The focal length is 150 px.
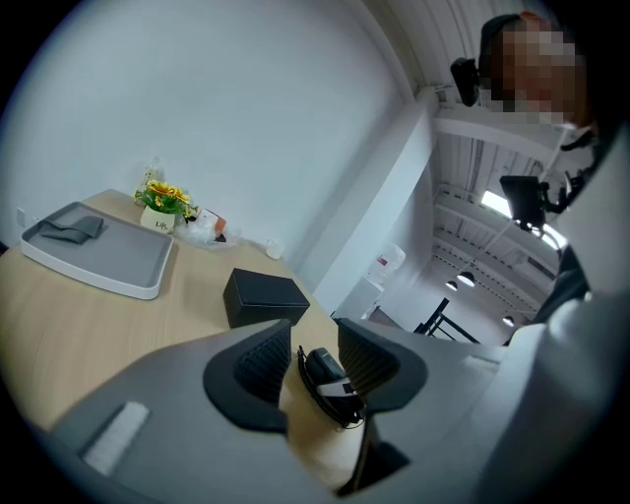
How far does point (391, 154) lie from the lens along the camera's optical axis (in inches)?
39.05

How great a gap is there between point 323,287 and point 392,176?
1.051m

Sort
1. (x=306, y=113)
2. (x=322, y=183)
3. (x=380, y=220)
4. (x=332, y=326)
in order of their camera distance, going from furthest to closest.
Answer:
(x=380, y=220) → (x=322, y=183) → (x=306, y=113) → (x=332, y=326)

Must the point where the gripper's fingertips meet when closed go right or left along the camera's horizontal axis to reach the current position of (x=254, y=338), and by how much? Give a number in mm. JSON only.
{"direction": "left", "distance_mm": 40}

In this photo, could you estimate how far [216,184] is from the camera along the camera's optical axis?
0.615 metres

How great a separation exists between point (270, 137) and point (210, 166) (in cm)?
34.0

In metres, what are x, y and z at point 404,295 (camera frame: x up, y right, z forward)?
(-1.598, 3.145, 4.721)

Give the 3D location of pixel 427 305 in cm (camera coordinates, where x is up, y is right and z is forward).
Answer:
(-189.2, 386.8, 425.3)

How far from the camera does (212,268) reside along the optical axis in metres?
0.436

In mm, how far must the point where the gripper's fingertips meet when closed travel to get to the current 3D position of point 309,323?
435

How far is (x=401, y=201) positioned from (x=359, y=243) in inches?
24.01

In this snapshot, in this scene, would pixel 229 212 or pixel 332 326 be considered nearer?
pixel 332 326

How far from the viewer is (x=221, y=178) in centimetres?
62.0

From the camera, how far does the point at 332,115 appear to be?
75.5 cm

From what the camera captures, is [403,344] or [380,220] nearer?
[403,344]

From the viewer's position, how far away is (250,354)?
0.186ft

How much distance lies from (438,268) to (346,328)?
6073 millimetres

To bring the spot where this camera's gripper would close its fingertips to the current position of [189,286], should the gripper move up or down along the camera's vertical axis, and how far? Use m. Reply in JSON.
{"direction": "down", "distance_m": 0.040}

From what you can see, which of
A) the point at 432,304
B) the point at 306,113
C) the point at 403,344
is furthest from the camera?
the point at 432,304

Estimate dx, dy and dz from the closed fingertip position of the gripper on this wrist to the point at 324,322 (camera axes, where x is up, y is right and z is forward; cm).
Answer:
(-22.7, 2.6, 43.8)

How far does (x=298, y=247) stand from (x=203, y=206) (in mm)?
723

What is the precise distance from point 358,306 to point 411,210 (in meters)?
1.792

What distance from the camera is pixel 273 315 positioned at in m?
0.345

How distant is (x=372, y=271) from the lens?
1653 millimetres

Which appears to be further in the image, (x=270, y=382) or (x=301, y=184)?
(x=301, y=184)

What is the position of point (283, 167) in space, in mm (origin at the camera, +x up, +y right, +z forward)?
(483, -189, 783)

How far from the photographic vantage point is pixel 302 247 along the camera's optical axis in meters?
1.198
